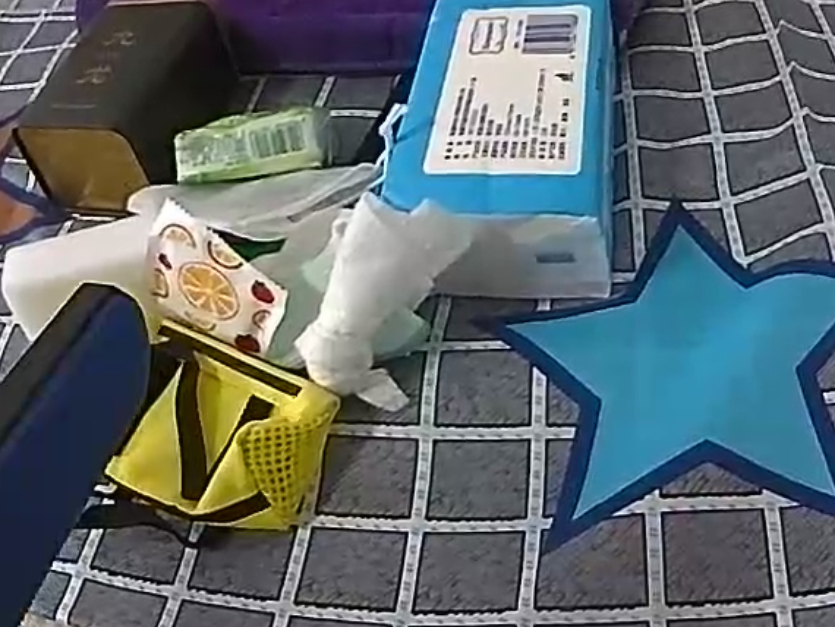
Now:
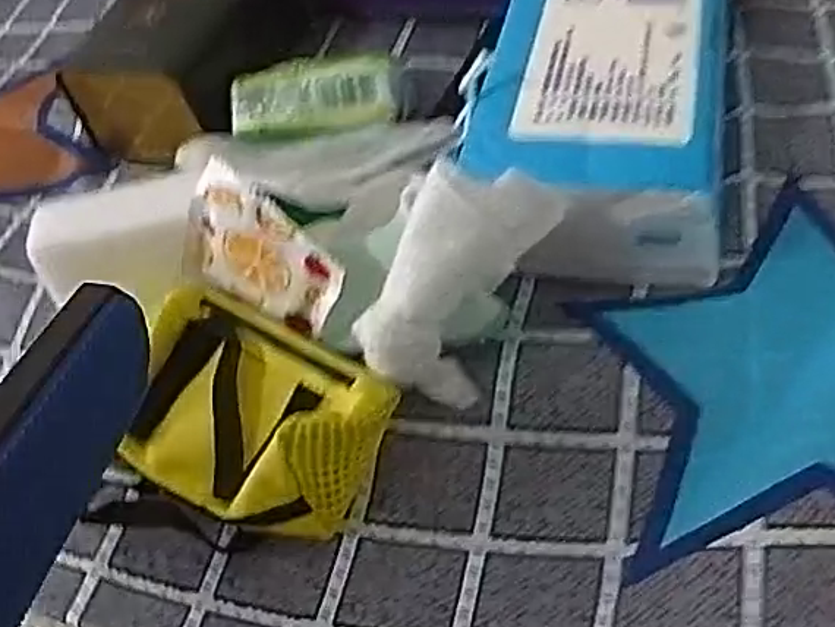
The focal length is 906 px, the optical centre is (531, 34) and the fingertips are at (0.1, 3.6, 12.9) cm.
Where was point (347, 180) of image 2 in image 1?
[283, 218]
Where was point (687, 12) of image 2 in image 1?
[575, 60]
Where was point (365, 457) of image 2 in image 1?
[312, 457]
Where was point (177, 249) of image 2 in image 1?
[136, 284]
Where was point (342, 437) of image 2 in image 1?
[291, 440]
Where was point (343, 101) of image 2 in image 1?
[275, 150]
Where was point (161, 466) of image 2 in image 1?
[134, 474]
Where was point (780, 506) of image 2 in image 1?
[672, 478]
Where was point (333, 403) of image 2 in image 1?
[282, 411]
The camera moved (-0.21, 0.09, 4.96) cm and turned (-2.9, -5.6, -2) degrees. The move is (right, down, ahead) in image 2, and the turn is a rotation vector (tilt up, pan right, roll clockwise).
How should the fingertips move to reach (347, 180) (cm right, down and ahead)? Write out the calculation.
Match in image 1: (283, 218)
Lens distortion: too large to triangulate
Depth by eye ≈ 33.0 cm
Right of the camera ≈ -6.9 cm
Down from the camera ≈ 5.5 cm
From the fingertips = (right, down, depth) − fingertips = (-6.9, 5.5, 33.0) − (0.1, 3.6, 12.9) = (-7.0, 1.9, 20.1) cm
Would the fingertips close on that exact spot? no
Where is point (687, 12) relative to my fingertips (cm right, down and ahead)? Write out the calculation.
Match in image 1: (575, 60)
Lens distortion: too large to triangulate
Depth by eye ≈ 35.5 cm
Right of the camera = (x − centre x) × depth ÷ focal length = (687 − 531) × 35.5 ÷ 906 = 6.1 cm
Down from the camera = (y − centre y) × depth ÷ focal length = (12 − 34) × 35.5 ÷ 906 = -0.9 cm
From the fingertips = (right, down, depth) − fingertips = (6.1, -0.9, 35.5) − (0.1, 3.6, 12.9) = (6.0, -4.5, 22.6) cm
Would the fingertips close on that exact spot? no
